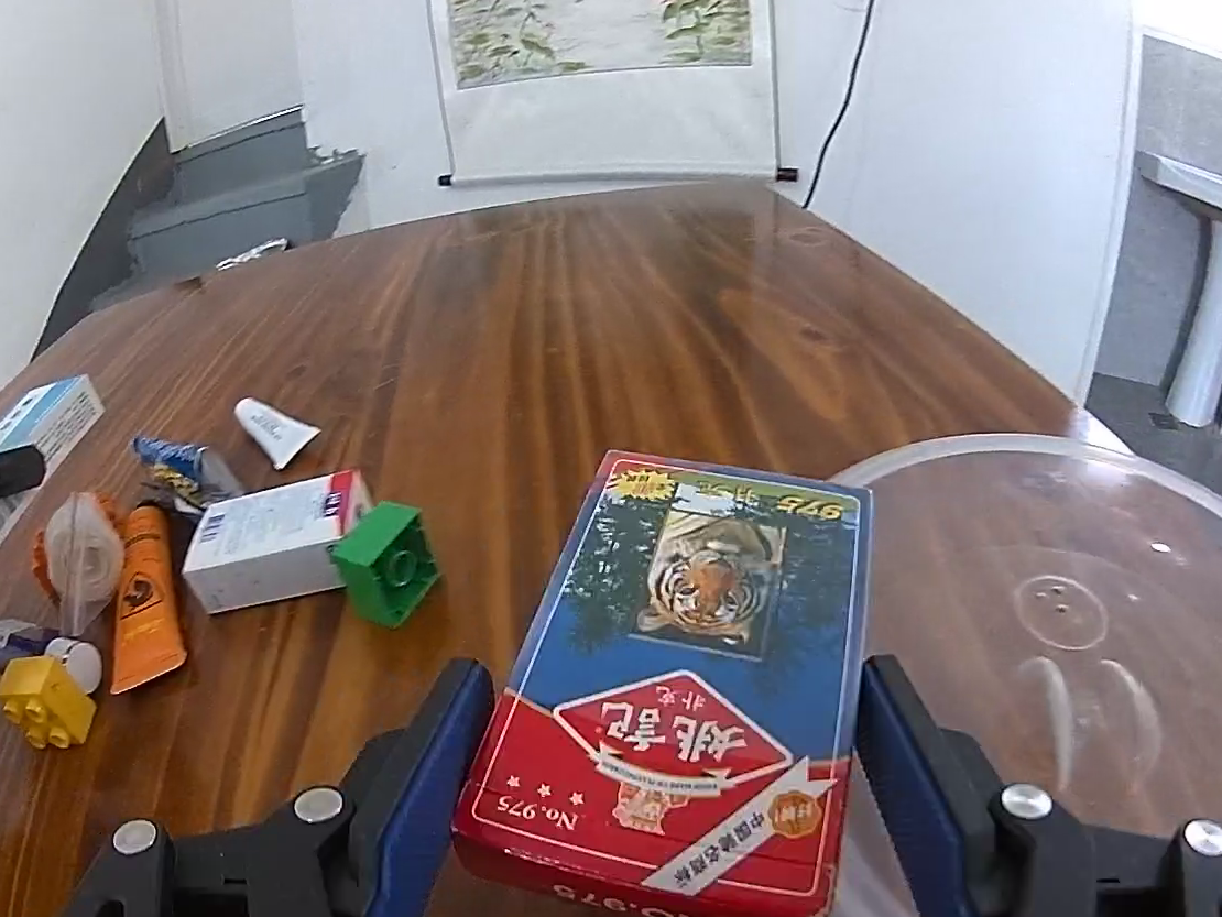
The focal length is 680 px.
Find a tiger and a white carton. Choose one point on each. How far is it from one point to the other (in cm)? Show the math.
Tiger: pixel (710, 579), depth ≈ 12.0 cm
White carton: pixel (257, 549), depth ≈ 22.3 cm
Difference in the image plane ≈ 16.3 cm
Depth difference = 22.3 - 12.0 = 10.3 cm
Distance = sqrt(difference in the image plane^2 + depth difference^2) = sqrt(16.3^2 + 10.3^2) = 19.3 cm
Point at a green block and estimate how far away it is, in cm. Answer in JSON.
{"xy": [385, 565], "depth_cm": 21.9}
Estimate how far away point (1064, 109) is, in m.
0.91
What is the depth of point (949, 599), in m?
0.22
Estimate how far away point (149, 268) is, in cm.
157.3
